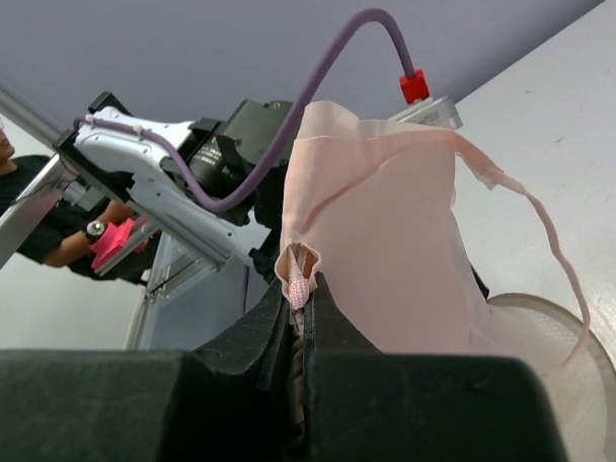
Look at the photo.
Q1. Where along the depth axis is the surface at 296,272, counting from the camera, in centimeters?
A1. 13.7 cm.

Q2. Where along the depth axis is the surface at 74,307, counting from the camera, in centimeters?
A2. 247.1 cm.

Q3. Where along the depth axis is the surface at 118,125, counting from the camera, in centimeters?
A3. 42.9 cm.

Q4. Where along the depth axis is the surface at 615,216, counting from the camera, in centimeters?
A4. 39.9 cm.

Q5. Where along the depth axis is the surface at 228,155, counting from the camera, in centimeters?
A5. 29.3 cm.

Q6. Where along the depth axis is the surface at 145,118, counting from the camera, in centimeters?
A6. 69.5 cm.

